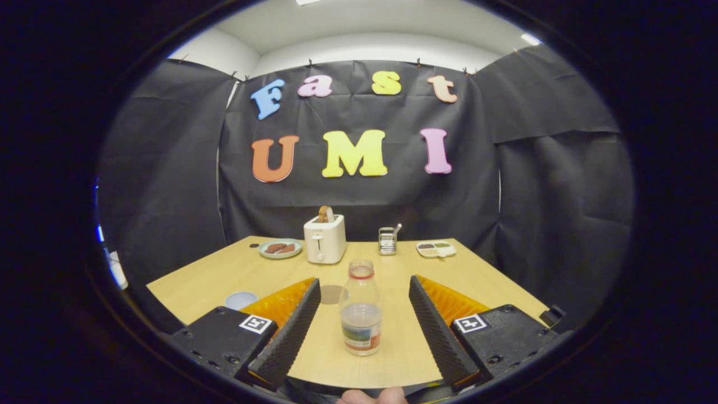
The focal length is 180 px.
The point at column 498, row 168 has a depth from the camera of 0.849 m.
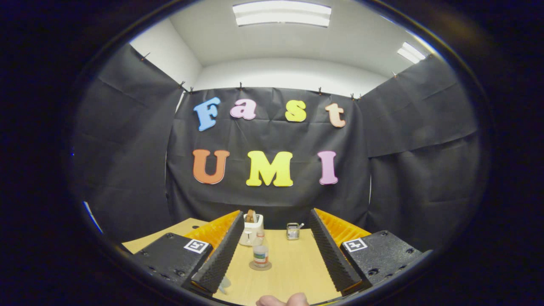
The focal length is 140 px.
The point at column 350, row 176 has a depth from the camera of 1.010 m.
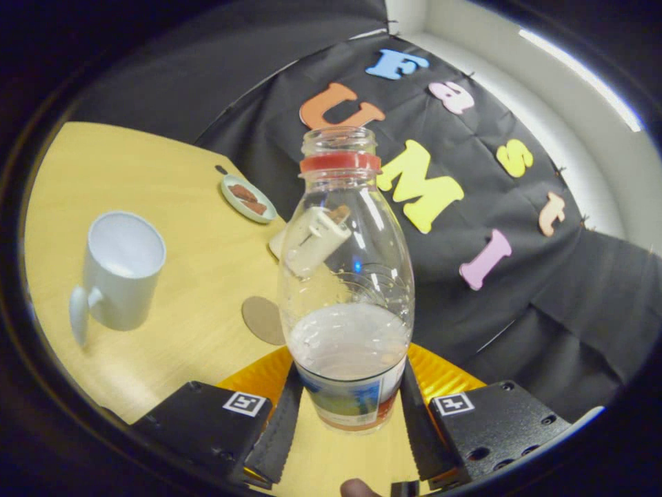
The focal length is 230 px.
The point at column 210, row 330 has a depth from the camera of 0.258 m.
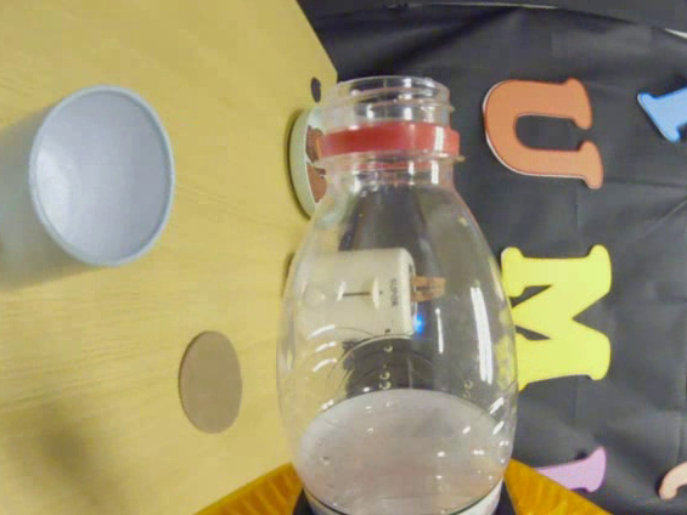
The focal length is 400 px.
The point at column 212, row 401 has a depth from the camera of 0.356 m.
